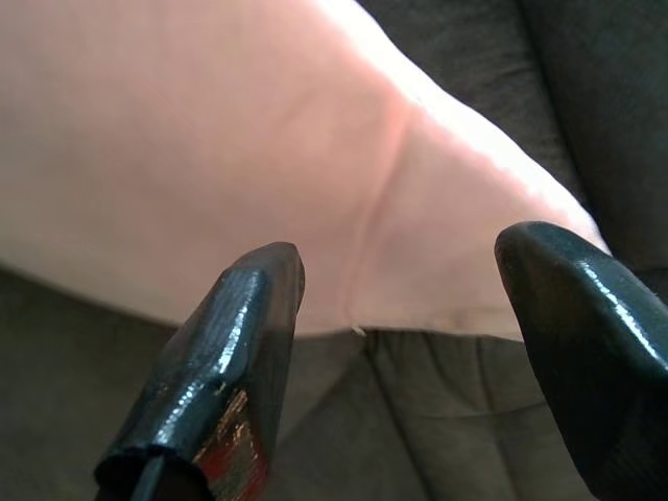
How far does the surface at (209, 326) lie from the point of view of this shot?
Roughly 6.3 cm
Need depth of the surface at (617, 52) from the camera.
Roughly 37.7 cm
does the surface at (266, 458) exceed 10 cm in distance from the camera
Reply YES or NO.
NO
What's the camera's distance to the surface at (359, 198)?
Roughly 16.2 cm
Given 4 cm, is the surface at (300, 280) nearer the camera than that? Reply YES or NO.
NO
